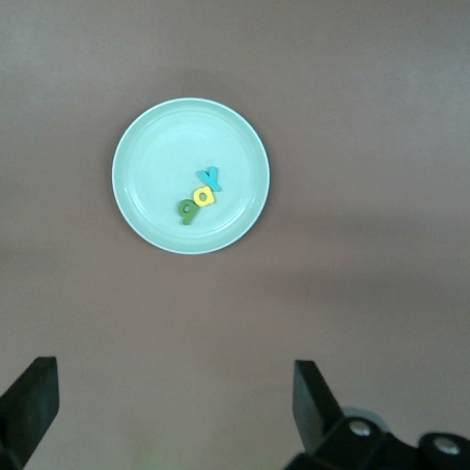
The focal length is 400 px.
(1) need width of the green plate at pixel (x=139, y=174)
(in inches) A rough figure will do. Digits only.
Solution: 8
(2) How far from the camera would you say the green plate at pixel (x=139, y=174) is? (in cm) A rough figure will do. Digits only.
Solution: 52
